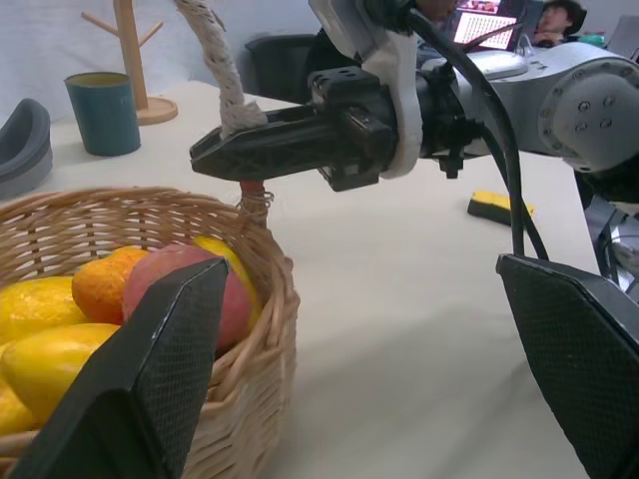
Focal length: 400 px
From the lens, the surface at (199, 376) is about 7.9 centimeters away.
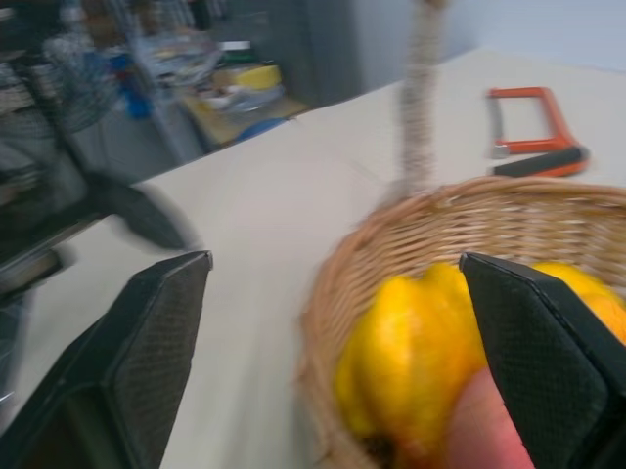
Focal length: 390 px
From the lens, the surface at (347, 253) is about 20.6 centimeters away.
